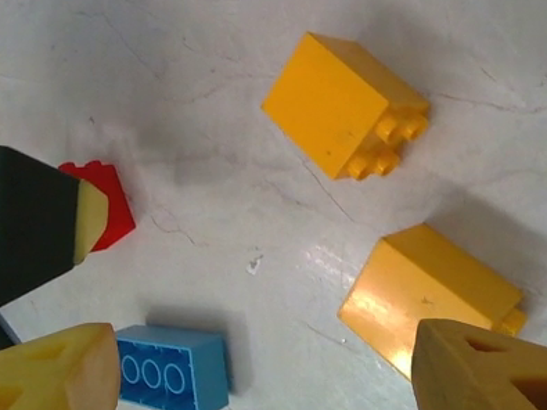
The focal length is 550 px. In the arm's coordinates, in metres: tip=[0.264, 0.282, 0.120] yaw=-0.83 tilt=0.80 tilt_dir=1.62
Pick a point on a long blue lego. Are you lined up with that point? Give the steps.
Long blue lego: at (172, 373)
Spot straight below the gripper: (437, 272)
Offset right in the image ≈ -0.127 m
Offset up in the image ≈ -0.064 m
Image right, in the arm's axes = (cos(yaw), sin(yaw)) = (cos(-0.83), sin(-0.83)) = (0.675, -0.738)
Image up, in the arm's axes = (-sin(yaw), cos(yaw)) = (0.738, 0.675)
Move = offset right * image right + offset up * image up = -0.127 * (0.675, -0.738) + (-0.064) * (0.738, 0.675) = (-0.133, 0.051) m
Target = tip + move = (0.264, 0.282) + (-0.133, 0.051) = (0.131, 0.333) m
Length of the move = sqrt((-0.133)^2 + 0.051^2) = 0.142 m
Lined up (within 0.02 m)? 0.142 >= 0.02, so no
